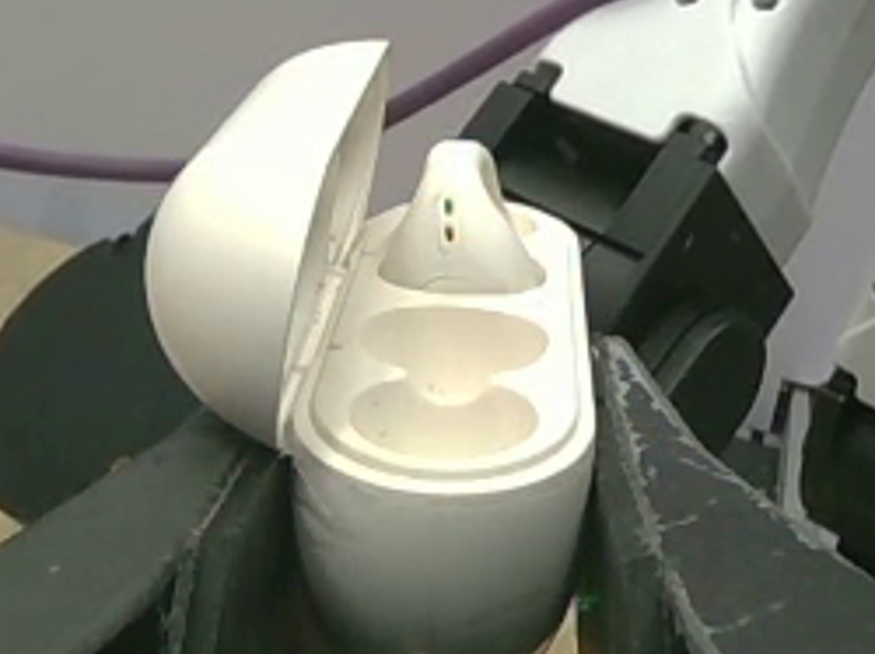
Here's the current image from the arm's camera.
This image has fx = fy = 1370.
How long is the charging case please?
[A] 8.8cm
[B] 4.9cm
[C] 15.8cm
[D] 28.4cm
B
